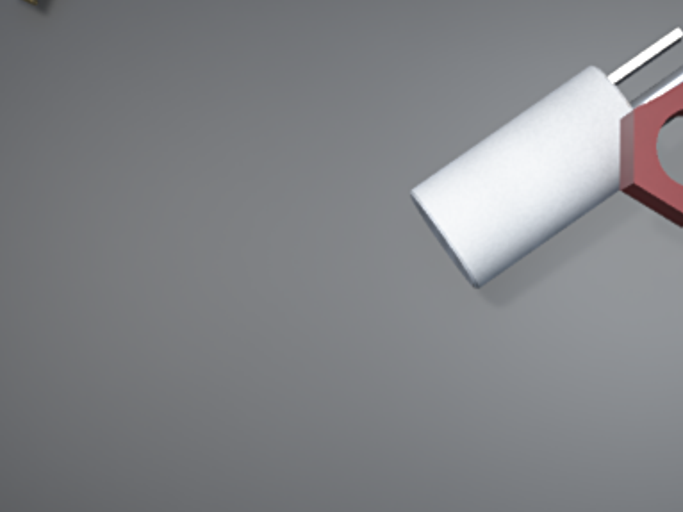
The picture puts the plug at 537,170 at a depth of 19 inches.
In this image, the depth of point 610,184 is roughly 19 inches.
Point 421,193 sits 19 inches from the camera.
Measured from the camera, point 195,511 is 20 inches away.
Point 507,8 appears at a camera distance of 20 inches.
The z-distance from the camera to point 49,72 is 20 inches.
